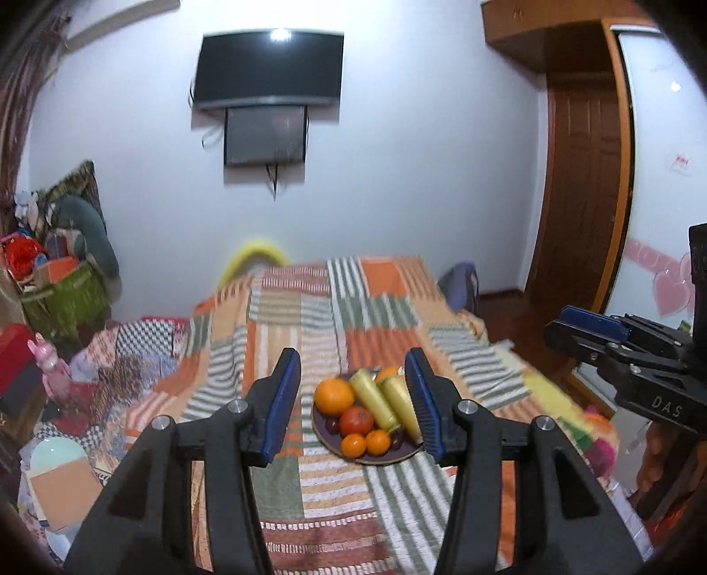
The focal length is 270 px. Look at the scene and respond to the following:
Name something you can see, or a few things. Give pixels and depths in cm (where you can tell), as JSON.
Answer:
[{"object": "wooden door", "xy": [579, 189], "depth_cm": 140.9}, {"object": "red tomato-like fruit", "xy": [355, 419], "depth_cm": 34.3}, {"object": "green basket", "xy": [66, 301]}, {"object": "patchwork bedspread", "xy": [309, 327], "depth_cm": 59.0}, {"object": "television", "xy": [269, 66], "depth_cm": 93.3}]

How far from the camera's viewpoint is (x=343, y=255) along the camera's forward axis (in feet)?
5.025

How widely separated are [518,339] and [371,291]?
4.746 feet

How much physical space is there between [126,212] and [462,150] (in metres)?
2.010

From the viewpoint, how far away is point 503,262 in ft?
6.562

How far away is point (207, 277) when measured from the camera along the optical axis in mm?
1324

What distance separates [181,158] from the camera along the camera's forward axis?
1.037 m

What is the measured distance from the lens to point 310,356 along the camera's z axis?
0.522 m

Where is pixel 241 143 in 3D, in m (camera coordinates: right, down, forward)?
(-0.520, -0.653, 1.052)

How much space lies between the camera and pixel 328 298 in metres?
0.686

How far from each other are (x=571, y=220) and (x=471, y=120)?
1.068m

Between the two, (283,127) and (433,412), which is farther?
(283,127)

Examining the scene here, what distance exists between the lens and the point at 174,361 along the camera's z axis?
676mm

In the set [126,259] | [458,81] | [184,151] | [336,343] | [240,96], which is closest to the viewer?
[336,343]

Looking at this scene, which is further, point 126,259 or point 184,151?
point 126,259

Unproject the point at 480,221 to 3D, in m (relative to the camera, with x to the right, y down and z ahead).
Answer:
(0.897, -0.457, 1.753)

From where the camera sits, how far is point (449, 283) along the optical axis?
1.618 metres

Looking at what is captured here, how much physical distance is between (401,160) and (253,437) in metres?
1.566
